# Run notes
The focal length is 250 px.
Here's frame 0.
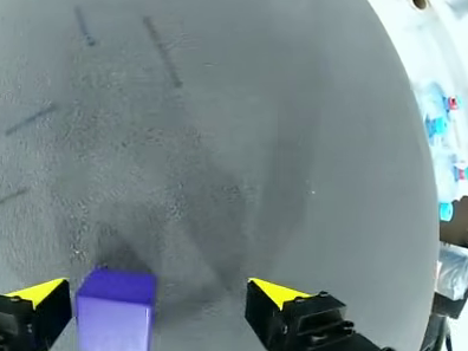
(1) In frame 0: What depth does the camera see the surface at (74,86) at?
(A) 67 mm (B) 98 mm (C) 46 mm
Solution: B
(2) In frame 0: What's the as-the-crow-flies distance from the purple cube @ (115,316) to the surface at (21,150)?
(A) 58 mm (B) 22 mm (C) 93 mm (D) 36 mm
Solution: C
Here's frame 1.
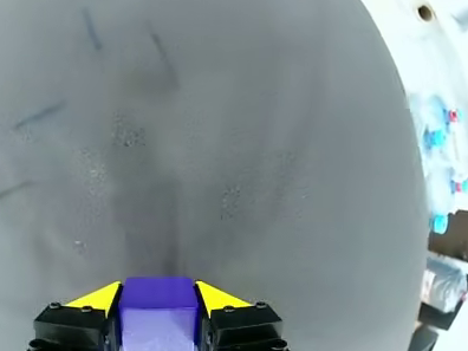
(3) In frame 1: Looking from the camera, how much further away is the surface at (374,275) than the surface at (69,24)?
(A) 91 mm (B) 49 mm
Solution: B
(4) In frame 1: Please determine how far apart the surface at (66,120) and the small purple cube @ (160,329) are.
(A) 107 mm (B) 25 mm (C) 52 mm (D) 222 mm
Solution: A
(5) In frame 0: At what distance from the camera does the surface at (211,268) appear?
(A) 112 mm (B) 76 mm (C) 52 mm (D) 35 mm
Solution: A
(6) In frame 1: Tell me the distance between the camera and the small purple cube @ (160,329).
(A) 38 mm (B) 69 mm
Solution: B
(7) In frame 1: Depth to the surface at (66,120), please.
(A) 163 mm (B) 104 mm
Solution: B
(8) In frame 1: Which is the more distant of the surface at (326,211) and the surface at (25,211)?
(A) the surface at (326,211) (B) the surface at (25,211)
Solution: A
